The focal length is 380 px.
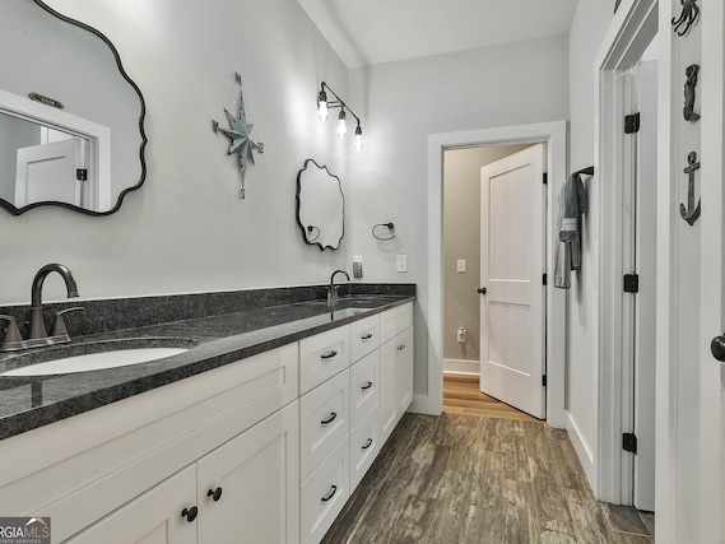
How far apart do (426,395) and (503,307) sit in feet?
3.21

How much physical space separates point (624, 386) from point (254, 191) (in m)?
1.99

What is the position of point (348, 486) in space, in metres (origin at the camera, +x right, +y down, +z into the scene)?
(-0.06, 0.92, 1.63)

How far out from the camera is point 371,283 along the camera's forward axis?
9.77 feet

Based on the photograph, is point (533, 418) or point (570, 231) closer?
point (570, 231)

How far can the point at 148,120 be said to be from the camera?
4.51 ft

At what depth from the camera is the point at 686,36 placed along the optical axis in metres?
1.01

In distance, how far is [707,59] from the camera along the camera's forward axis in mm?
846

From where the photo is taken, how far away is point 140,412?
70cm

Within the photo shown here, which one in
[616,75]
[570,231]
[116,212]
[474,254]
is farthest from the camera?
[474,254]

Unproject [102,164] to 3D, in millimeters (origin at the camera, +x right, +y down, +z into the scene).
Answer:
(-810, -334, 1217)

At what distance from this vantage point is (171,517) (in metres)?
0.77

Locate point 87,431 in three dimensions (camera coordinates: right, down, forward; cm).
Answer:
(-43, 25, 62)

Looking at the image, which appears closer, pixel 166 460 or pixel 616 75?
pixel 166 460

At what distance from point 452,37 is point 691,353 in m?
2.51

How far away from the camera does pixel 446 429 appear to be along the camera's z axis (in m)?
2.56

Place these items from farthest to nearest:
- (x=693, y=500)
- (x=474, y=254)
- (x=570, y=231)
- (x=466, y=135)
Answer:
(x=474, y=254) > (x=466, y=135) > (x=570, y=231) > (x=693, y=500)

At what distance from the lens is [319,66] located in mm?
2602

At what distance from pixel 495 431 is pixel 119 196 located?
8.16 ft

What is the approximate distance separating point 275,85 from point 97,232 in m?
1.33

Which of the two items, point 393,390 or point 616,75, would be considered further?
point 393,390

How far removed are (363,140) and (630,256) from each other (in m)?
2.07

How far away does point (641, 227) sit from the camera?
1.62m
